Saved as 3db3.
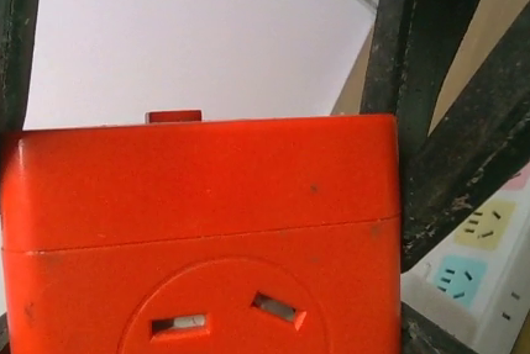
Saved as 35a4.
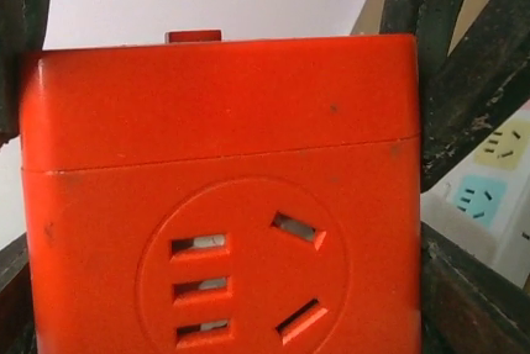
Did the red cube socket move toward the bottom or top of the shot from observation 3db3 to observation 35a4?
top

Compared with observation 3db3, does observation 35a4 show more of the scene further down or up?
down

